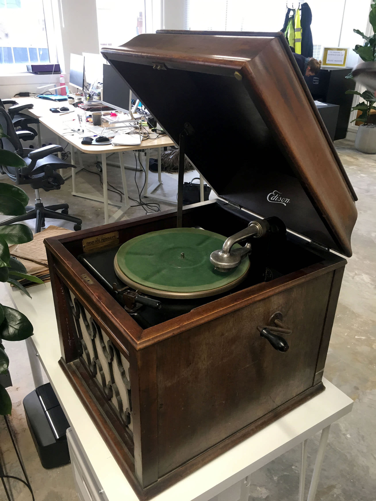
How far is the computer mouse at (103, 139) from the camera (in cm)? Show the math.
Edges: (95, 139), (109, 139)
Physical size ≈ 11.7 cm
Size in the image = 109 − 95 = 14 px
Focal length ≈ 380 px
Depth = focal length × physical size / size in the image = 380 × 11.7 / 14 = 317.6 cm
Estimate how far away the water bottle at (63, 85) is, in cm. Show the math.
Edges: (61, 73), (63, 95)
Physical size ≈ 28.2 cm
Size in the image = √((63 − 61)² + (95 − 73)²) = 22 px
Depth = focal length × physical size / size in the image = 380 × 28.2 / 22 = 487.1 cm
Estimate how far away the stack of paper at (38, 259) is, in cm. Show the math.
Edges: (17, 260), (73, 231)
Physical size ≈ 24.5 cm
Size in the image = √((73 − 17)² + (260 − 231)²) = 63 px
Depth = focal length × physical size / size in the image = 380 × 24.5 / 63 = 147.8 cm
